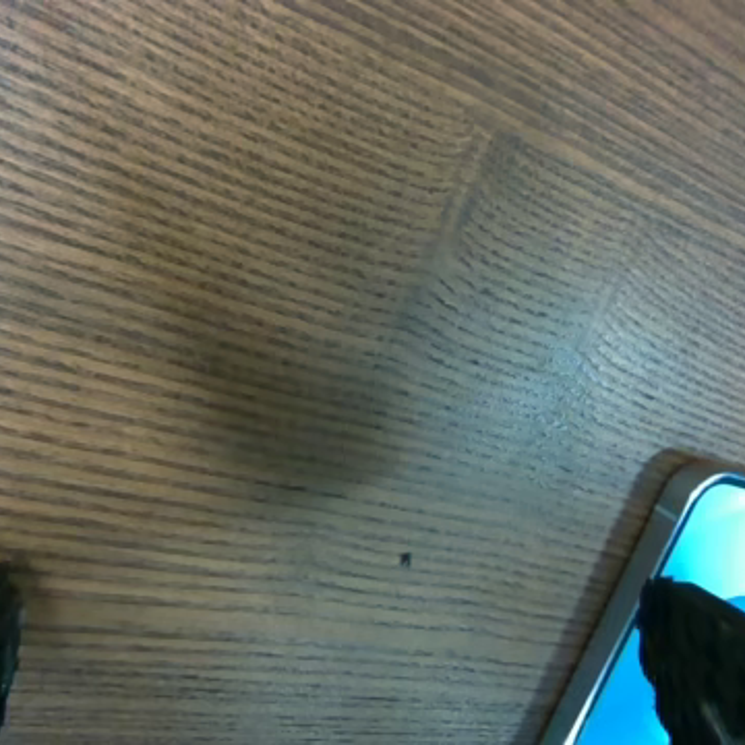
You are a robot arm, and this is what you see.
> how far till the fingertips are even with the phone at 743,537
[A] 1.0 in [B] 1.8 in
B
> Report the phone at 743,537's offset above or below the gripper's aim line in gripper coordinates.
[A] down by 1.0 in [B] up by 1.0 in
A
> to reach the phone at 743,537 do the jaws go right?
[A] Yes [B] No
A
